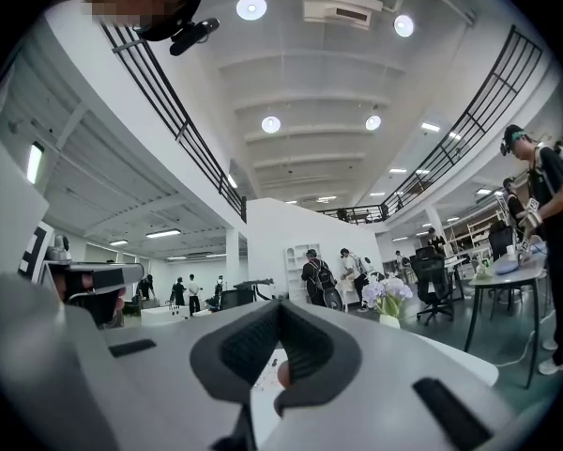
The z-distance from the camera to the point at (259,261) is 168.3 inches.
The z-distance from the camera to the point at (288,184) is 350.7 inches.
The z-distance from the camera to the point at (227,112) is 152.4 inches.
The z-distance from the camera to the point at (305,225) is 178.5 inches.
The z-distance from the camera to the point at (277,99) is 159.7 inches.
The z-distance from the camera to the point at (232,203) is 177.6 inches.
